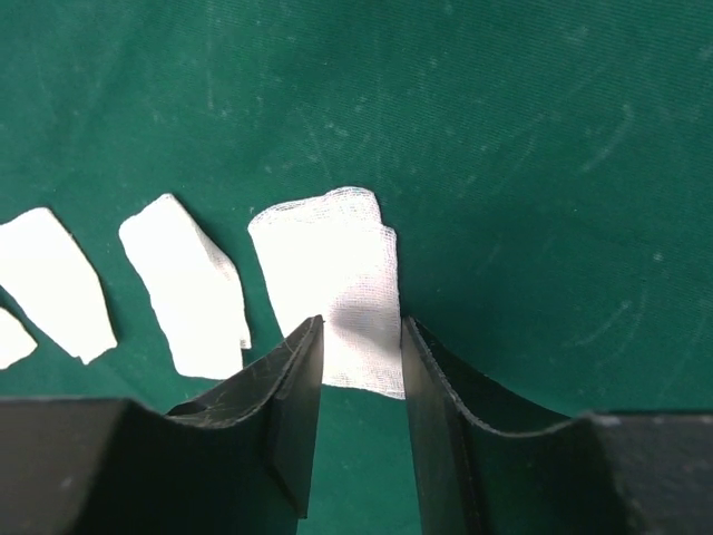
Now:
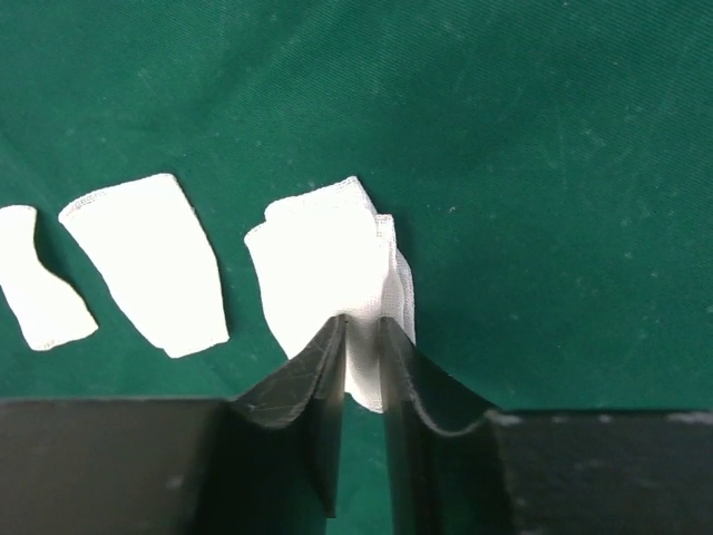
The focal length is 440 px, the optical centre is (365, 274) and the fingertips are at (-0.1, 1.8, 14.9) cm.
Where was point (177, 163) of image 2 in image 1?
[50, 197]
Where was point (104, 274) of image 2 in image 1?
[16, 298]
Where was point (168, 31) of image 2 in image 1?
[8, 90]
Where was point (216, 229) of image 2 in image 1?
[91, 249]
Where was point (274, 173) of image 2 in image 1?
[117, 197]
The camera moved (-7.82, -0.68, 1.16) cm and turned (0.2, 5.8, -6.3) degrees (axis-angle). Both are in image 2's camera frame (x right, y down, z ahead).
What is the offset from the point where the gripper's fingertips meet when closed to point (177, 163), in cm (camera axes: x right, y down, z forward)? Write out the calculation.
Match in image 1: (50, 197)
Lens distortion: small
Without the rotation = (50, 197) rotated by (-0.2, -5.8, 6.3) degrees = (-11, 153)
Shift in x = -11 - 177 = -188 px
Pixels from centre = -11 - 365 = -376 px
Depth = (focal length * move right - pixels from centre * move ahead) / shift = (440 * (-7.82) - (-376) * 1.16) / (-188) = (-3440.8 - (-436.16)) / (-188) = -3004.64 / (-188) = 16.0 cm
Right of the camera = (x - centre x) * depth / focal length = (177 - 365) * 16.0 / 440 = -6.8 cm
Down from the camera = (y - centre y) * depth / focal length = (163 - 274) * 16.0 / 440 = -4.0 cm
Offset = (right, down, depth) - fingertips = (-6.8, -4.0, 16.0) - (-0.1, 1.8, 14.9) = (-6.7, -5.8, 1.1) cm
If I closed now, would that point be between the fingertips? no
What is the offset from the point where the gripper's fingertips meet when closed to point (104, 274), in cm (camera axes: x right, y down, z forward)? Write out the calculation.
Match in image 1: (16, 298)
Lens distortion: small
Without the rotation = (16, 298) rotated by (-0.2, -5.8, 6.3) degrees = (-64, 257)
Shift in x = -64 - 104 = -168 px
Pixels from centre = -64 - 365 = -429 px
Depth = (focal length * move right - pixels from centre * move ahead) / shift = (440 * (-7.82) - (-429) * 1.16) / (-168) = (-3440.8 - (-497.64)) / (-168) = -2943.16 / (-168) = 17.5 cm
Right of the camera = (x - centre x) * depth / focal length = (104 - 365) * 17.5 / 440 = -10.4 cm
Down from the camera = (y - centre y) * depth / focal length = (274 - 274) * 17.5 / 440 = 0.0 cm
Offset = (right, down, depth) - fingertips = (-10.4, 0.0, 17.5) - (-0.1, 1.8, 14.9) = (-10.3, -1.8, 2.6) cm
If I closed now, would that point be between the fingertips? no
